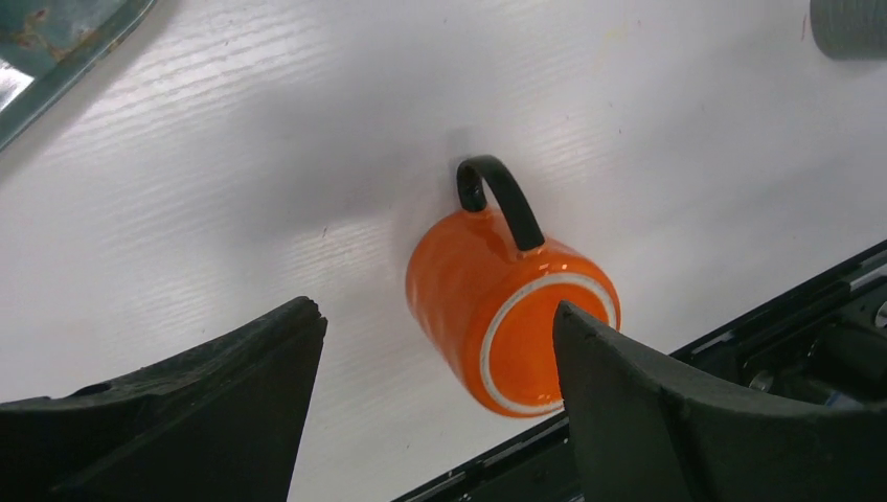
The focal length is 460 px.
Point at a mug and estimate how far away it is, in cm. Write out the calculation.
Location: (494, 274)
Endpoints: (439, 351), (558, 241)
Size in pixels = √((558 - 439)² + (351 - 241)²) = 162 px
Actual size ≈ 7.4 cm
Distance from the camera = focal length · actual size / size in pixels = 460 · 7.4 / 162 = 21.0 cm
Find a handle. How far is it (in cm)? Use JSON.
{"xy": [481, 166], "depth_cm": 21.5}
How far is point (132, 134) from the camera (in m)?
0.194
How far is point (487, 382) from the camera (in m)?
0.195
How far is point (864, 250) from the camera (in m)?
0.413
